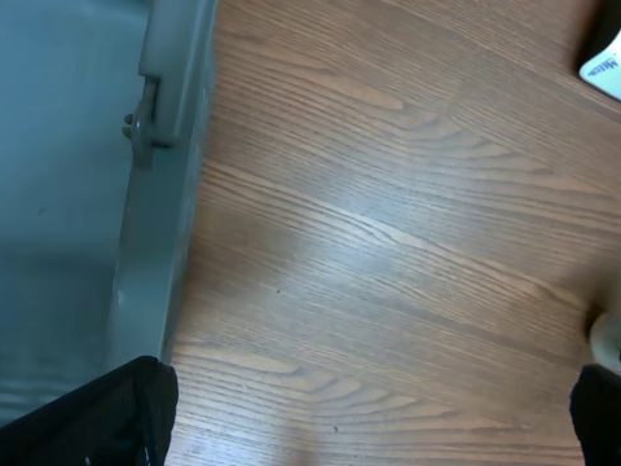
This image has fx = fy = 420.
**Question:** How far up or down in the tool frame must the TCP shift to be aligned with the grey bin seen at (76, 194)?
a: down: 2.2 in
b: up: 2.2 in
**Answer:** a

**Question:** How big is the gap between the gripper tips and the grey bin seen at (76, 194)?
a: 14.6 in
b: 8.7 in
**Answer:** a

